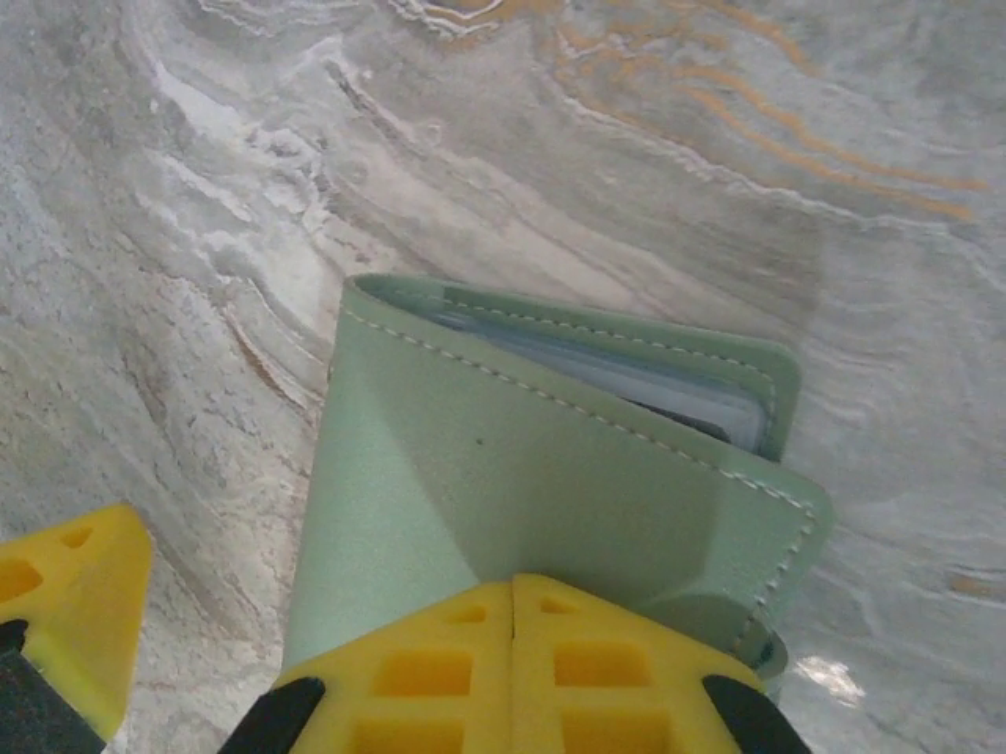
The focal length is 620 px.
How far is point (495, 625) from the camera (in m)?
0.075
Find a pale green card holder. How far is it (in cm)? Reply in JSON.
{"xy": [473, 464], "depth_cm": 9.3}
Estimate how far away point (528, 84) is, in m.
0.098
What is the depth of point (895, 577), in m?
0.089
